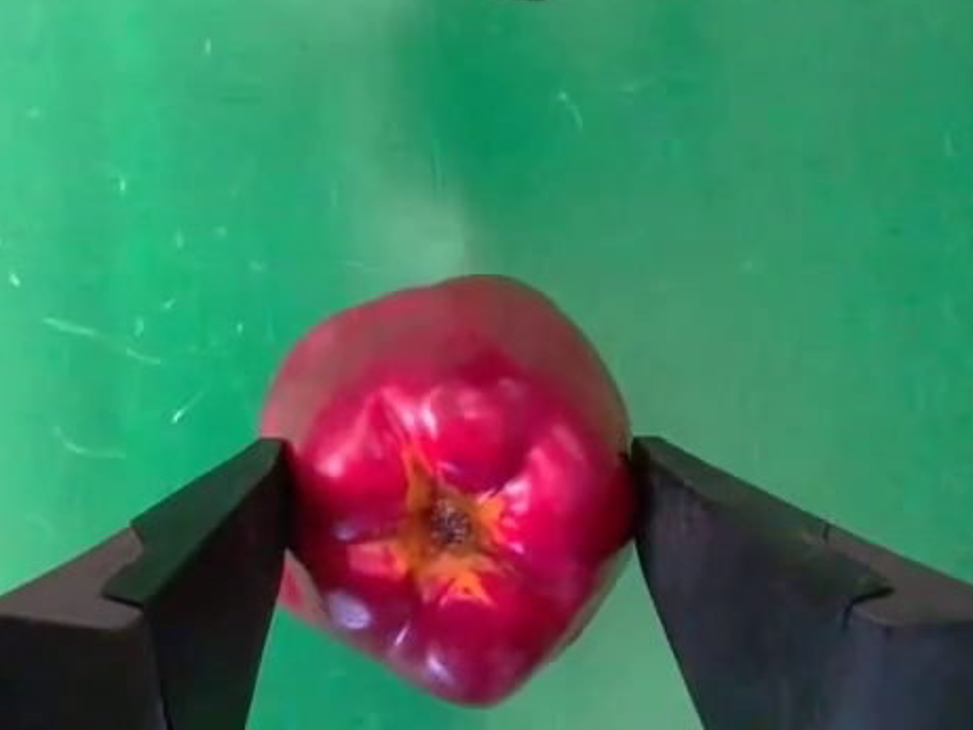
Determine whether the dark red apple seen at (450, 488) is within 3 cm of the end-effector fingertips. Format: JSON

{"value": true}

